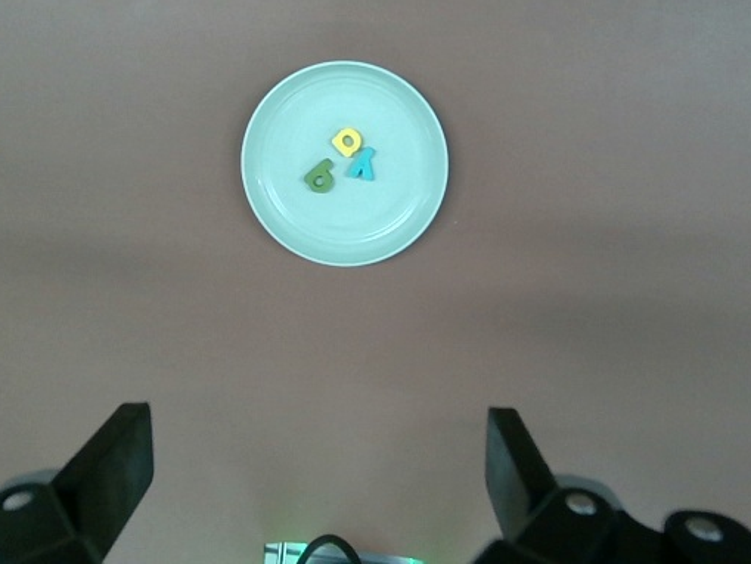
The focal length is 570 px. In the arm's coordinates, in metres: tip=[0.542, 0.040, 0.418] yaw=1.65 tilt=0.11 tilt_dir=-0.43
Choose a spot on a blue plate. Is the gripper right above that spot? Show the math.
Blue plate: at (376, 203)
Going straight down, the gripper lands at: (370, 182)
Gap right in the picture ≈ 0.006 m
Gap up in the picture ≈ -0.021 m
Picture right, in the arm's axes = (cos(yaw), sin(yaw)) = (cos(1.65), sin(1.65)) = (-0.079, 0.997)
Picture up, in the arm's axes = (-sin(yaw), cos(yaw)) = (-0.997, -0.079)
Move = gap right * picture right + gap up * picture up = 0.006 * (-0.079, 0.997) + (-0.021) * (-0.997, -0.079) = (0.020, 0.008) m
Target = tip + move = (0.542, 0.040) + (0.020, 0.008) = (0.562, 0.048) m
Distance to move = sqrt(0.020^2 + 0.008^2) = 0.022 m
Lined up (within 0.02 m)? 0.022 >= 0.02, so no
